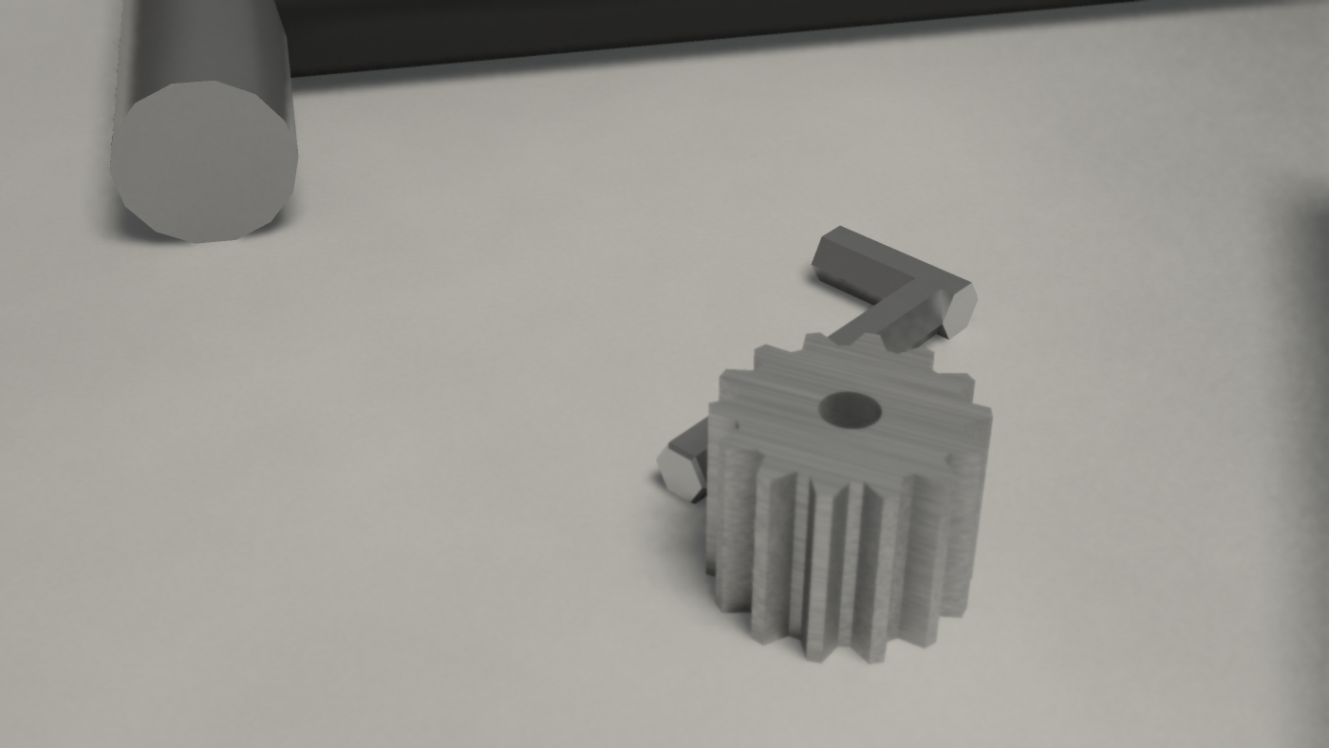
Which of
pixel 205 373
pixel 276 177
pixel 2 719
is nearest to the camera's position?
pixel 2 719

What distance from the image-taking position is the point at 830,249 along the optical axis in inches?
10.18

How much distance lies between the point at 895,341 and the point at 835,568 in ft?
0.184

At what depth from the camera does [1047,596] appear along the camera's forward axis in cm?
20.8

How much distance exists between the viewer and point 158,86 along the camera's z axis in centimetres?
25.8

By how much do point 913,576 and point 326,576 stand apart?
0.068 meters

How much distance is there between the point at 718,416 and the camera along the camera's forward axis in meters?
0.197

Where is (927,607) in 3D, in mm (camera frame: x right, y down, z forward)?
(29, 25, 197)

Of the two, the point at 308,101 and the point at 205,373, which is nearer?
the point at 205,373

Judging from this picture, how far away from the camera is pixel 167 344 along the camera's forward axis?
0.821ft

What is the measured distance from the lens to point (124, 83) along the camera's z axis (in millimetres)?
269

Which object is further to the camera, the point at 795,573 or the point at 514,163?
the point at 514,163

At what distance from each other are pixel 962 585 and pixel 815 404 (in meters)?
0.026

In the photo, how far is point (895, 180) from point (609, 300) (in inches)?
2.23

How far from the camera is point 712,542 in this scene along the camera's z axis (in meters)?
0.208

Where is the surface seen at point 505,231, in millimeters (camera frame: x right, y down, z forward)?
(-24, -22, 275)

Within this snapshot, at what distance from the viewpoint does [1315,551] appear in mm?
215

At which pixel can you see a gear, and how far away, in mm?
[844,495], 188 mm
